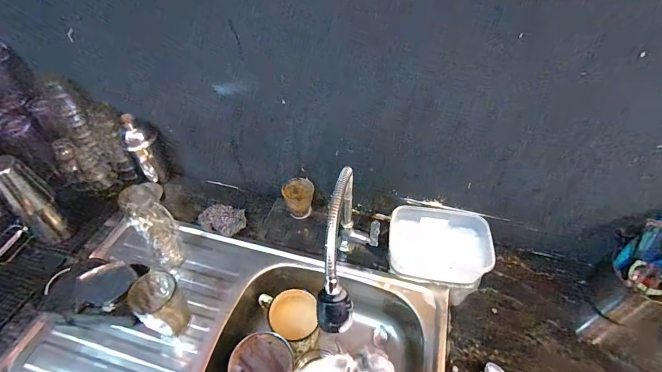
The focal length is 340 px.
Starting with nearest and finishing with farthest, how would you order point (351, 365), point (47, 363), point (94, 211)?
point (351, 365), point (47, 363), point (94, 211)

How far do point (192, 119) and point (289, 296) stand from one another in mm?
472

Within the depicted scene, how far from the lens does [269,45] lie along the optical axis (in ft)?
2.26

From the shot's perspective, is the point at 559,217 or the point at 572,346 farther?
the point at 559,217

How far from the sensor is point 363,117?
28.01 inches

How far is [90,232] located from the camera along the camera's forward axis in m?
0.82

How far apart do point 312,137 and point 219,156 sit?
0.839 feet

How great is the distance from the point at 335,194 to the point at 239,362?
375 mm

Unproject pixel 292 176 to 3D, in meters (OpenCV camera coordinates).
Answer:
(-0.092, -0.023, 0.826)

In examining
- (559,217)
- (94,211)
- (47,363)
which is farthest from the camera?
(94,211)

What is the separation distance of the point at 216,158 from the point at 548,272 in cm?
79.5

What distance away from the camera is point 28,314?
650 mm

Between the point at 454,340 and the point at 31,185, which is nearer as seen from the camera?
the point at 454,340

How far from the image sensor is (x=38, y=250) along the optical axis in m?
0.77

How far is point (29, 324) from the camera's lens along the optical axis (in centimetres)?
64.1

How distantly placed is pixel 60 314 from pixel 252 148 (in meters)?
0.49

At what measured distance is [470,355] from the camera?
2.019 ft

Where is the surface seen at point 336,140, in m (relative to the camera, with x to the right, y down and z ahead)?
(0.012, -0.096, 0.731)

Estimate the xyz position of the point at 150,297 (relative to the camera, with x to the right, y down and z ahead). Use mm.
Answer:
(-329, 204, 629)

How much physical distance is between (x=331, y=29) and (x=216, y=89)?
11.27 inches

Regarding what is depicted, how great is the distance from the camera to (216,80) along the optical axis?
0.76 metres

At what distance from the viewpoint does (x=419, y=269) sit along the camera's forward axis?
0.73 m
